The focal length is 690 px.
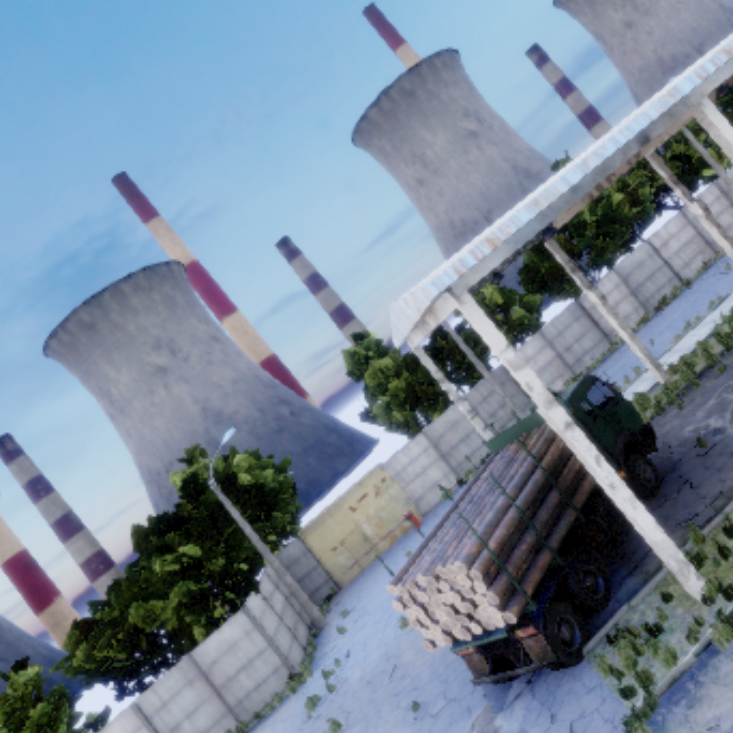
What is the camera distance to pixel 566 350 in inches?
1576

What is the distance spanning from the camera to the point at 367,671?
25.2 meters

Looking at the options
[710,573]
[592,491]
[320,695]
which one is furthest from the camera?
[320,695]

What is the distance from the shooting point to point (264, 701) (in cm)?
2996

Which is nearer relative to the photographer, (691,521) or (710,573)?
(710,573)

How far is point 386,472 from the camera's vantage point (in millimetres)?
39810

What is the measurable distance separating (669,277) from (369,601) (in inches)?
1003

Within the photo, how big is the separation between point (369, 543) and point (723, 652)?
28.7 m

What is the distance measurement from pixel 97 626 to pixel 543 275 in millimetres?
30463

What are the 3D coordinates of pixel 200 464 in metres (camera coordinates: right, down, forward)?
(-9.69, 5.55, 44.03)

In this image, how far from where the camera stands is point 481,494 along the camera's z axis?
17.7 metres

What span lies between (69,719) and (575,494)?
26732 mm

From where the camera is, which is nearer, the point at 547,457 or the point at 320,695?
the point at 547,457

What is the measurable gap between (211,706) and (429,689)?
14.4 m

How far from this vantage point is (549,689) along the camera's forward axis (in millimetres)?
15344

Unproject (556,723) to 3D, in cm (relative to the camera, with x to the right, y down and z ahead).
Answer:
(384, 692, 1409)

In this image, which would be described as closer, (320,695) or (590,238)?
(320,695)

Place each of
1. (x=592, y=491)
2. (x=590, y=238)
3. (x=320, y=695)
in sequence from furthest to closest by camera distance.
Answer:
1. (x=590, y=238)
2. (x=320, y=695)
3. (x=592, y=491)

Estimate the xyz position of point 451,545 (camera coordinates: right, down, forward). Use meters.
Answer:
(2.03, 3.96, 16.05)

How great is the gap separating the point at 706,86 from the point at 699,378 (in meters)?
13.6

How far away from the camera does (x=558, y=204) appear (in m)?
13.5

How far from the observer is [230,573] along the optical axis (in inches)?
1356

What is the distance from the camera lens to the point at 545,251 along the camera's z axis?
40846 millimetres
